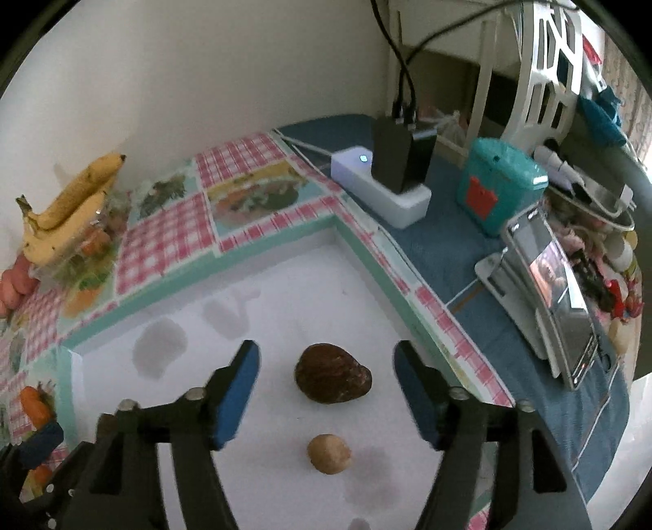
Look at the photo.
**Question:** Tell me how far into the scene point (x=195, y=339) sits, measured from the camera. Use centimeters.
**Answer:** Roughly 16.5 centimeters

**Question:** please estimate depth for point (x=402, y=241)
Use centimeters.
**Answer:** Roughly 21.8 centimeters

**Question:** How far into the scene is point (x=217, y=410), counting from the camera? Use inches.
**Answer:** Roughly 2.5 inches

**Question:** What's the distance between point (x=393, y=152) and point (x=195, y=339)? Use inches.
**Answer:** Roughly 8.5 inches

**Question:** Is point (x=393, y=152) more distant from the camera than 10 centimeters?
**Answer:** Yep

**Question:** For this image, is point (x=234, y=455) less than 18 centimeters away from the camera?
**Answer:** Yep

